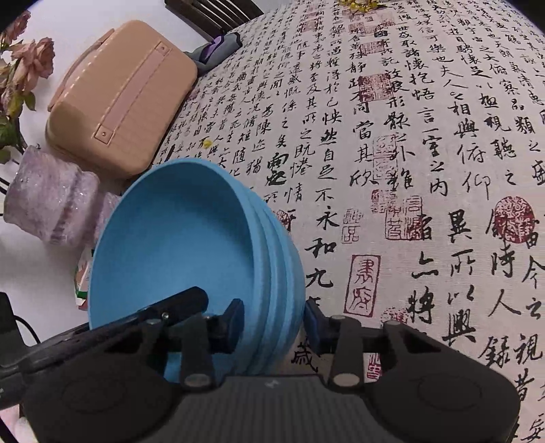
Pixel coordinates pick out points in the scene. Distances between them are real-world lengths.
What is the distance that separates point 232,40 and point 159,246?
57.3 centimetres

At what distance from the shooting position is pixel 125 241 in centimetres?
16.5

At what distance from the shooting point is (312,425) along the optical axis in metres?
0.041

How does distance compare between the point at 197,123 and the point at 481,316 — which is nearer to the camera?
the point at 481,316

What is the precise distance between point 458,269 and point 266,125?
0.877 feet

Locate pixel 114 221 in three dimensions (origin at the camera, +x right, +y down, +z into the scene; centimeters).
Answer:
(-11.4, -1.7, 15.4)

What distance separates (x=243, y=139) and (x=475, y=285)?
304mm

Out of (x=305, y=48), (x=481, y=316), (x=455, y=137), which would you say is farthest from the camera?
(x=305, y=48)

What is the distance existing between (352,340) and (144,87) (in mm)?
532

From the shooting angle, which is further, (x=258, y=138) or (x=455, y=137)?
(x=258, y=138)

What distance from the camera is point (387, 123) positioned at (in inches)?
8.19

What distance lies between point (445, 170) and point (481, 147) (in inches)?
1.88

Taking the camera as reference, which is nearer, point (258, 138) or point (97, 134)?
point (258, 138)

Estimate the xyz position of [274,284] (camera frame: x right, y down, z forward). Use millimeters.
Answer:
(0, 16, 107)

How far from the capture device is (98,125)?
323 mm

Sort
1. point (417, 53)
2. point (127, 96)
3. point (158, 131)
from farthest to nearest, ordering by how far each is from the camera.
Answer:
point (158, 131) > point (127, 96) > point (417, 53)

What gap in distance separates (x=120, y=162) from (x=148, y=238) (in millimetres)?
312

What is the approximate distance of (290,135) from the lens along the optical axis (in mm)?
269

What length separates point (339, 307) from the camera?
0.615 ft

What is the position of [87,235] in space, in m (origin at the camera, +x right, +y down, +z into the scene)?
(-0.302, -0.016, 0.328)

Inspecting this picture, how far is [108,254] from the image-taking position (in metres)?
0.156

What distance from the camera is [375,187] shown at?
0.654 ft

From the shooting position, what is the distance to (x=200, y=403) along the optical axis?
0.047 meters
